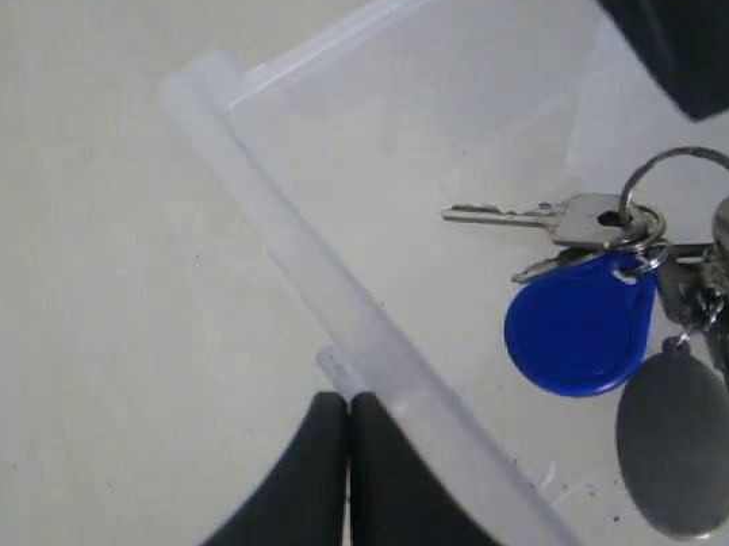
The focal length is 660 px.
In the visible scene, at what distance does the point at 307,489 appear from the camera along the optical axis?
8.3cm

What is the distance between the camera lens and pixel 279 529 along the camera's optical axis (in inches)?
2.93

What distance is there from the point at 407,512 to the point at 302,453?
20 millimetres

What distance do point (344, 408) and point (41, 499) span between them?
0.788 ft

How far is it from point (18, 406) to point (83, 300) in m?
0.062

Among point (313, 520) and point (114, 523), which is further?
point (114, 523)

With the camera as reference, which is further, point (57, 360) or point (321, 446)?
point (57, 360)

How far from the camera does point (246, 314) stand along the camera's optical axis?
1.143 ft

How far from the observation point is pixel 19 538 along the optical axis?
0.283 m

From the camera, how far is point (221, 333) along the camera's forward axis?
0.341 metres

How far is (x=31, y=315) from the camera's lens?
0.353 meters

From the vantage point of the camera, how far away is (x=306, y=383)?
322 millimetres

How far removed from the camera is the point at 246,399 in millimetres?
317

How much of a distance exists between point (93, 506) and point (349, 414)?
228mm

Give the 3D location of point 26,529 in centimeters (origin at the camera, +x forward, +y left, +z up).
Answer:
(28.6, 14.3, -10.8)

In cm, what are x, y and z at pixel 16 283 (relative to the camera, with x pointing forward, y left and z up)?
(36.6, 19.0, -0.5)

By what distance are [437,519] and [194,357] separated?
0.894 feet

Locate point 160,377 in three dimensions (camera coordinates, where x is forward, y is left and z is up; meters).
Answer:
(0.326, 0.099, -0.051)

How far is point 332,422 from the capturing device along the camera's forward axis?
103 millimetres

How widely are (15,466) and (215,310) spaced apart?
0.373 ft

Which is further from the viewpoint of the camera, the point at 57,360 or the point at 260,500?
the point at 57,360
